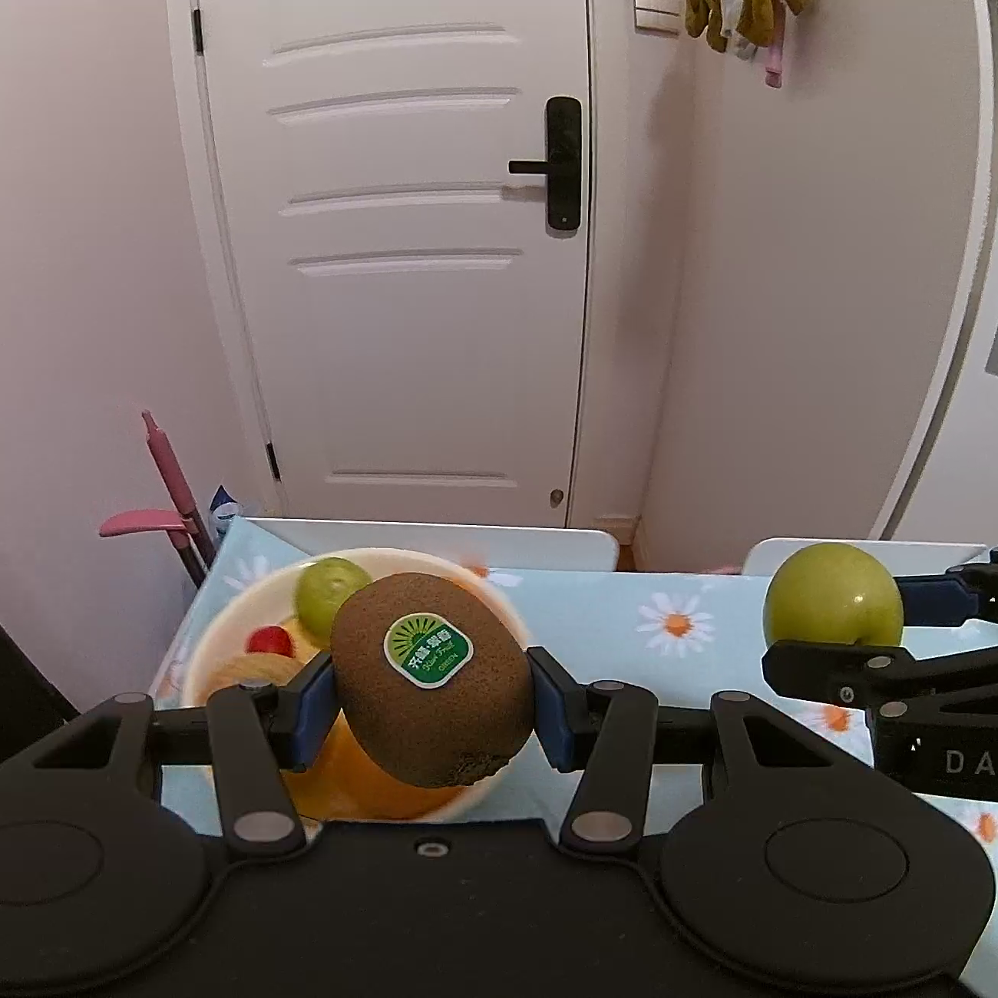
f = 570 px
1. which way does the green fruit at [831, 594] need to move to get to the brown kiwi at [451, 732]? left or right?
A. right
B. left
B
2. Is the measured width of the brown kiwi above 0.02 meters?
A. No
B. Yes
B
